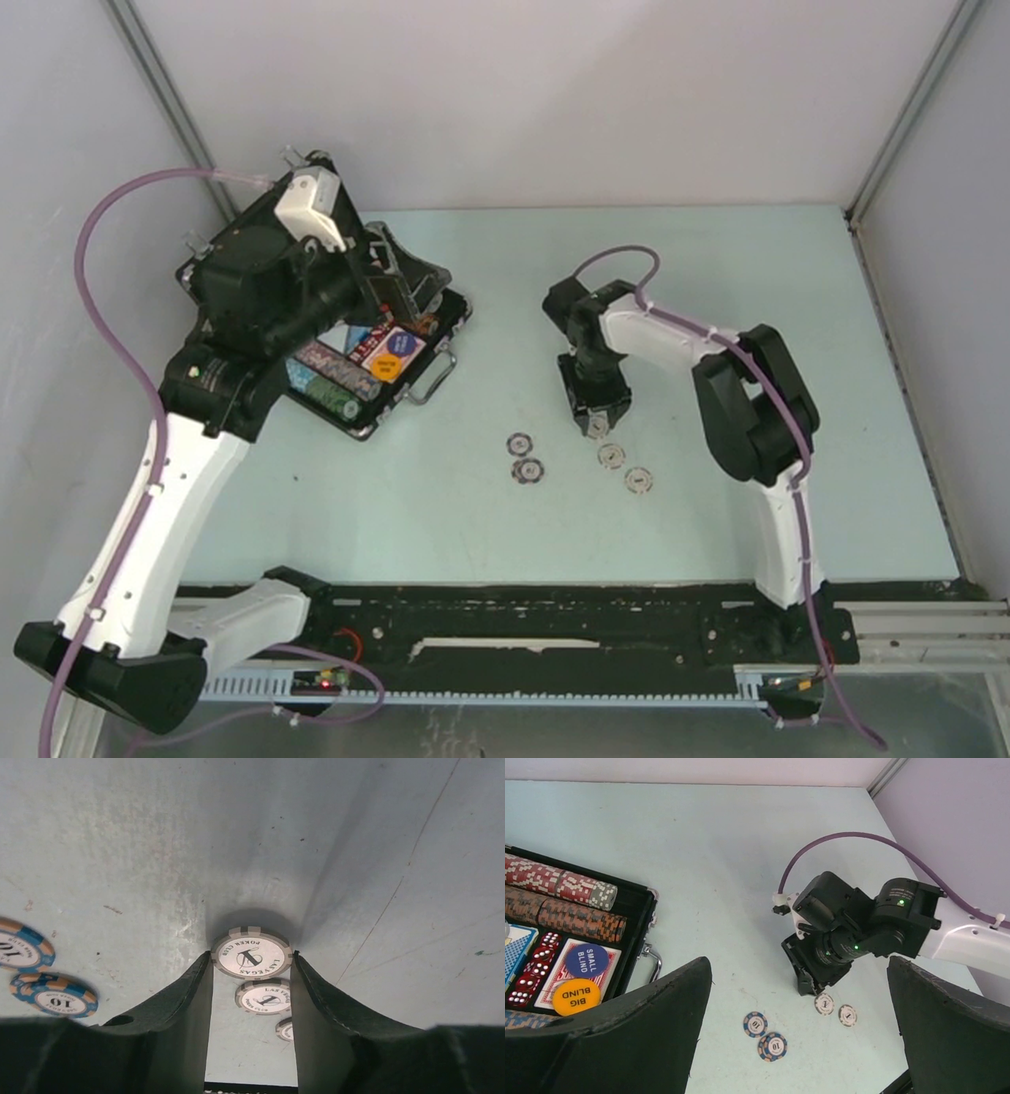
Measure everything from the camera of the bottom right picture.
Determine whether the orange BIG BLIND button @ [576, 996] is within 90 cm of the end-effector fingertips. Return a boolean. true
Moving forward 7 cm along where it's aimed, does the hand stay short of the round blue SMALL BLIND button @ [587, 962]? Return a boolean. true
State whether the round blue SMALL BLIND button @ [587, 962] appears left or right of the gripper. left
